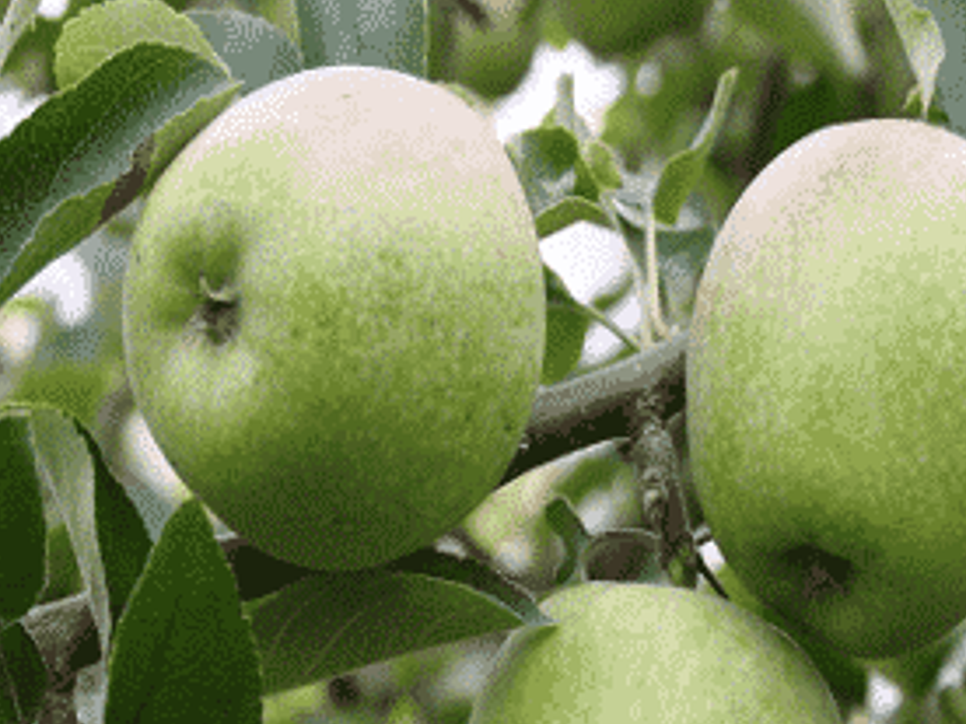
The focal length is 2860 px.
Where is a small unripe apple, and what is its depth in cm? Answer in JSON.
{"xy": [883, 379], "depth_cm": 41.9}
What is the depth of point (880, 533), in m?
0.419
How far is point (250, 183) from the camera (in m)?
0.407
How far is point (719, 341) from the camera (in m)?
0.437
